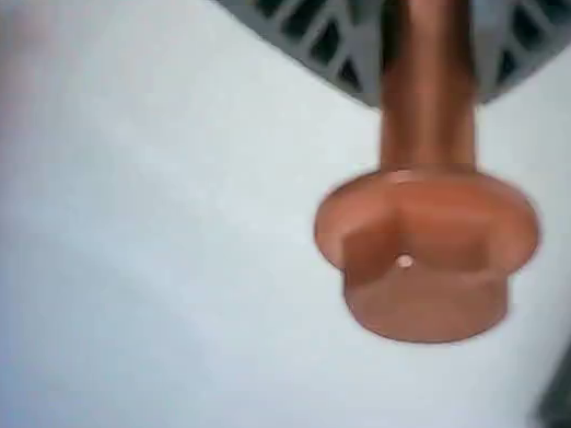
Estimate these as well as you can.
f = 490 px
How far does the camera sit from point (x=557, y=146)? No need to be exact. 18cm
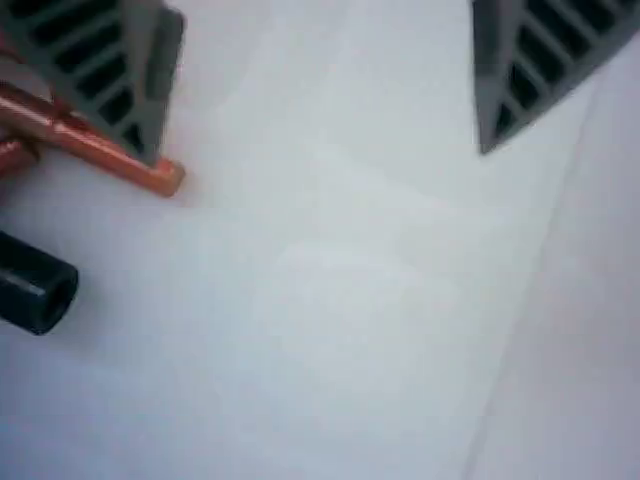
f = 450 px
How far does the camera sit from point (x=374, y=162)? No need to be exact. 24cm
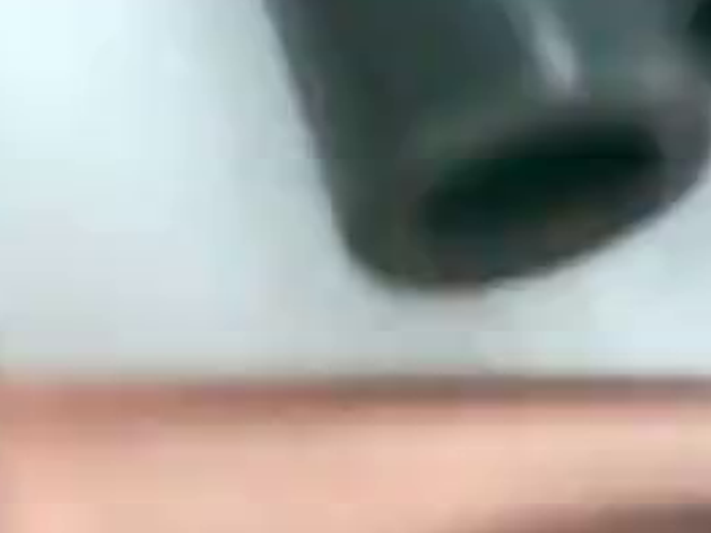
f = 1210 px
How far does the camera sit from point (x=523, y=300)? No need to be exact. 15cm
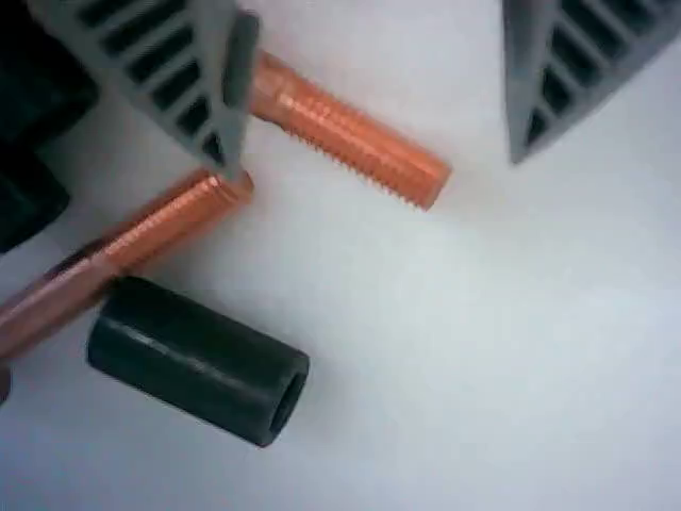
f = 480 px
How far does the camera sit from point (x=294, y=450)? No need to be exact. 16cm
